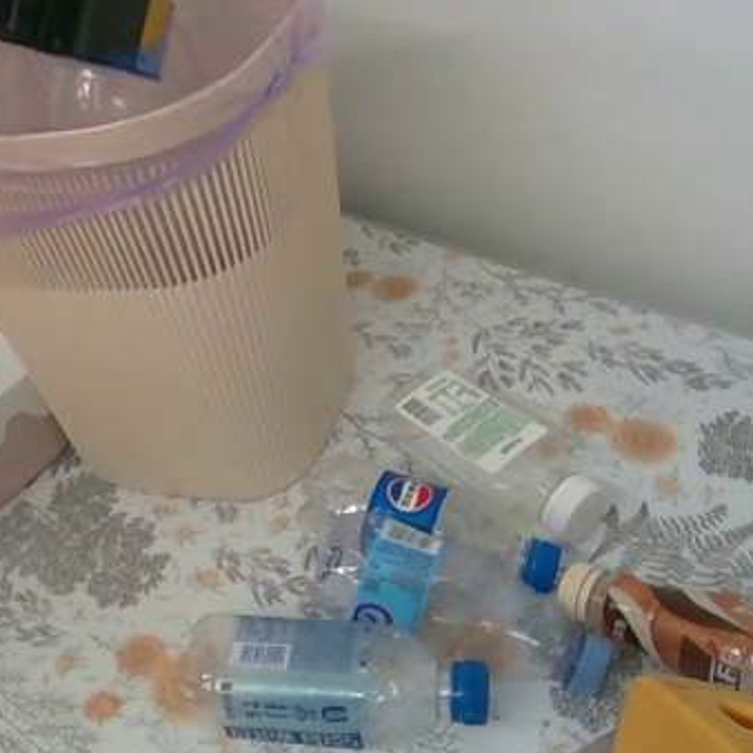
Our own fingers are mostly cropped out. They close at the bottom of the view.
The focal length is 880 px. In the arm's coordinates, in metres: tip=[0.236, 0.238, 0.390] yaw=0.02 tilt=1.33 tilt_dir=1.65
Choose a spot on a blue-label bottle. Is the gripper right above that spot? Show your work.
Blue-label bottle: at (329, 678)
Going straight down, the gripper lands: below the image
Error right in the image ≈ -0.030 m
Error up in the image ≈ 0.203 m
Image right, in the arm's axes = (cos(yaw), sin(yaw)) = (cos(0.02), sin(0.02)) = (1.000, 0.020)
Image up, in the arm's axes = (-sin(yaw), cos(yaw)) = (-0.020, 1.000)
Move = error right * image right + error up * image up = -0.030 * (1.000, 0.020) + 0.203 * (-0.020, 1.000) = (-0.034, 0.202) m
Target = tip + move = (0.236, 0.238) + (-0.034, 0.202) = (0.202, 0.440) m
Length of the move = sqrt((-0.034)^2 + 0.202^2) = 0.205 m
Lined up (within 0.02 m)? 0.205 >= 0.02, so no
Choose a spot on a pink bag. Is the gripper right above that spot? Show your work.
Pink bag: at (96, 141)
Going straight down, the gripper lands: below the image
Error right in the image ≈ -0.092 m
Error up in the image ≈ 0.345 m
Image right, in the arm's axes = (cos(yaw), sin(yaw)) = (cos(0.02), sin(0.02)) = (1.000, 0.020)
Image up, in the arm's axes = (-sin(yaw), cos(yaw)) = (-0.020, 1.000)
Move = error right * image right + error up * image up = -0.092 * (1.000, 0.020) + 0.345 * (-0.020, 1.000) = (-0.099, 0.343) m
Target = tip + move = (0.236, 0.238) + (-0.099, 0.343) = (0.137, 0.581) m
Length of the move = sqrt((-0.099)^2 + 0.343^2) = 0.357 m
Lined up (within 0.02 m)? 0.357 >= 0.02, so no
